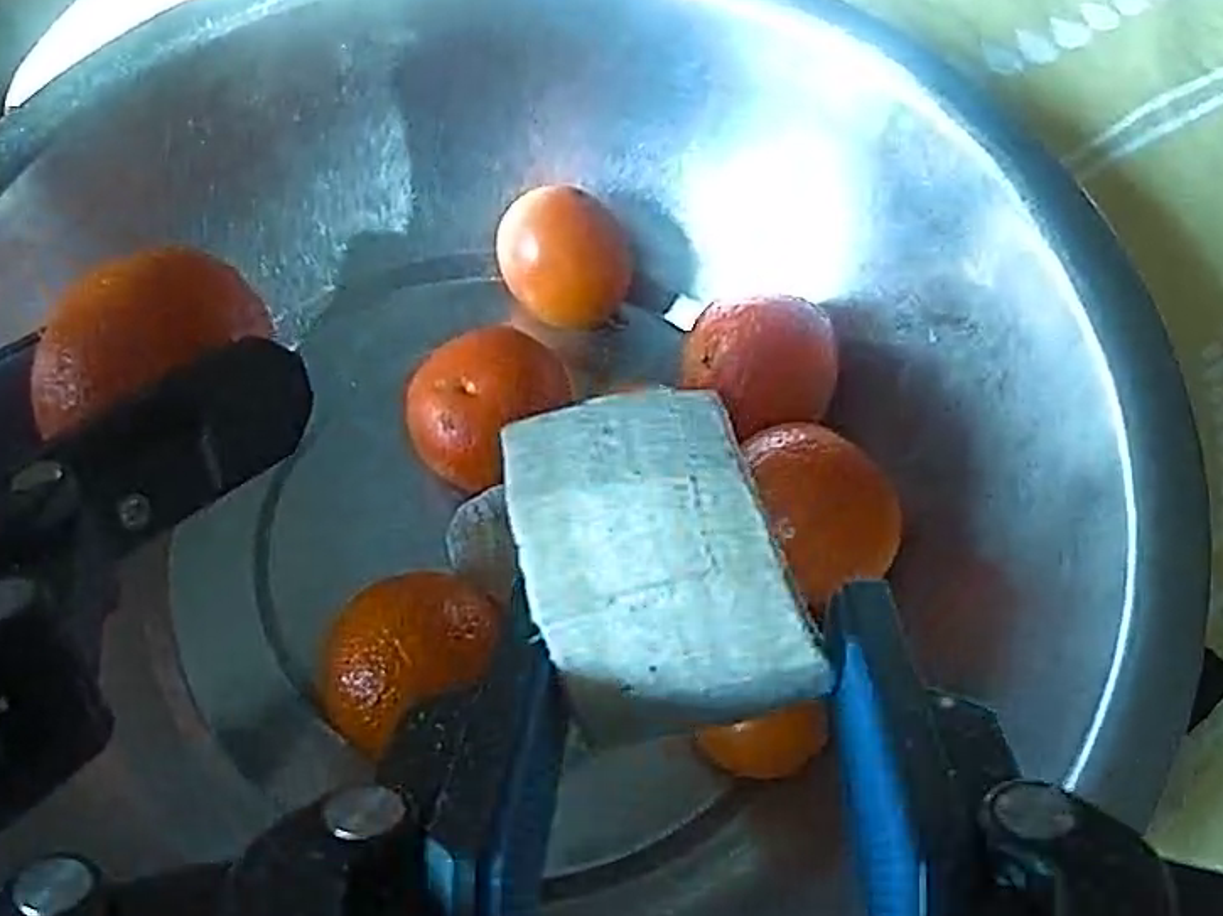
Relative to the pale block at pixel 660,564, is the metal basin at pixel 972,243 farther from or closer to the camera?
Farther.

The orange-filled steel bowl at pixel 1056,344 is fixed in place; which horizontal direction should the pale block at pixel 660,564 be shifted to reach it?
Right.

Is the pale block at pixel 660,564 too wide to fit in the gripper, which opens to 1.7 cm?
Yes.

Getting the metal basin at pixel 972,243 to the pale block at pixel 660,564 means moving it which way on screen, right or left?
Left.

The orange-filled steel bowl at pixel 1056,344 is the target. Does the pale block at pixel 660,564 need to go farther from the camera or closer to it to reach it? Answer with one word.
Farther.

